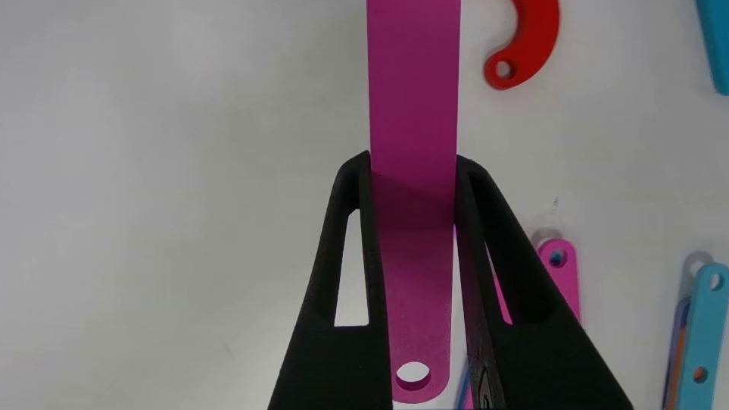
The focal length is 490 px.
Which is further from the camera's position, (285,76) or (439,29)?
(285,76)

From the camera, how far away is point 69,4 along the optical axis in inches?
7.87

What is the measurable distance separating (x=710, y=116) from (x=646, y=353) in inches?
5.11

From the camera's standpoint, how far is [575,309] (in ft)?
0.773

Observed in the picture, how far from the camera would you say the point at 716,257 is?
10.12 inches

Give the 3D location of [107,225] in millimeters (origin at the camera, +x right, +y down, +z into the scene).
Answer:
(-110, 9, 212)

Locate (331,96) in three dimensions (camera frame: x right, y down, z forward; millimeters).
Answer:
(-14, -49, 219)

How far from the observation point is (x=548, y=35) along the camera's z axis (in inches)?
8.88

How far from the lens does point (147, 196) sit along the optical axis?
0.213m

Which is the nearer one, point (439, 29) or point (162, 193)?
point (439, 29)

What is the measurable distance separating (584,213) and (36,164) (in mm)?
251

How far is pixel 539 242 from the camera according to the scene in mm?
241

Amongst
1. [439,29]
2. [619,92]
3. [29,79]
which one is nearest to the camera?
[439,29]

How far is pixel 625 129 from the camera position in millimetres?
242

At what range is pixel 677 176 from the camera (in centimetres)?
24.9

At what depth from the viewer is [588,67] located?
0.772 feet

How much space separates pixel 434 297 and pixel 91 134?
165mm

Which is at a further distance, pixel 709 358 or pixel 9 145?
pixel 709 358

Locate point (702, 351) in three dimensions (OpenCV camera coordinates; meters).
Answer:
(0.178, 0.077, 0.251)

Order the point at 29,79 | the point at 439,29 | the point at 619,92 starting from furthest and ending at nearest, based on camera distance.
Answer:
the point at 619,92, the point at 29,79, the point at 439,29

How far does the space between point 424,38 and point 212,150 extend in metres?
0.139

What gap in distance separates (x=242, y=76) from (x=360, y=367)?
169 millimetres

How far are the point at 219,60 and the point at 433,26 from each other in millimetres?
137
